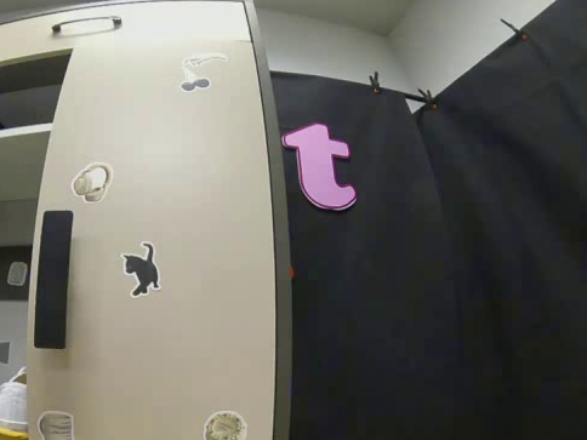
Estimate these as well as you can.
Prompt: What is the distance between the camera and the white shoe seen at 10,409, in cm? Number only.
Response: 30.0

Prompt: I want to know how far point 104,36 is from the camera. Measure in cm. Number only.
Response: 49.0

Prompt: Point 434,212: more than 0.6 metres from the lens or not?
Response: Yes.

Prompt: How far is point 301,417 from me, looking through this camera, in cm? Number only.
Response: 74.2

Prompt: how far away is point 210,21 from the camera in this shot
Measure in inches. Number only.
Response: 21.2

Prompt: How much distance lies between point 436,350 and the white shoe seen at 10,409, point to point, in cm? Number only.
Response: 89.1

